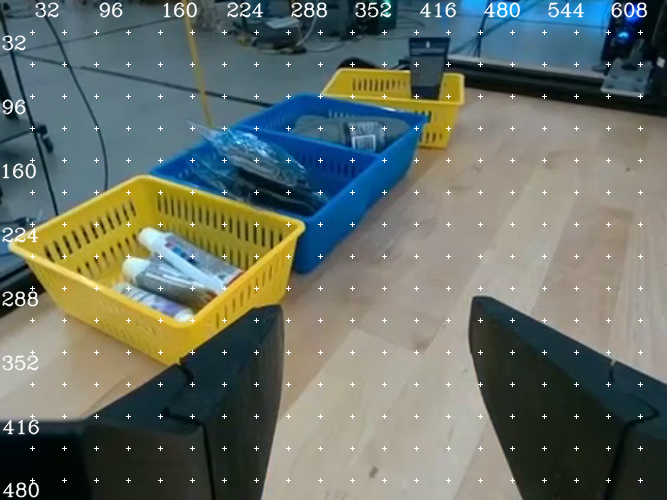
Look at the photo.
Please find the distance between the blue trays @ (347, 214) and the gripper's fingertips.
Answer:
The blue trays @ (347, 214) is located 28.6 cm from the end effector's fingertips.
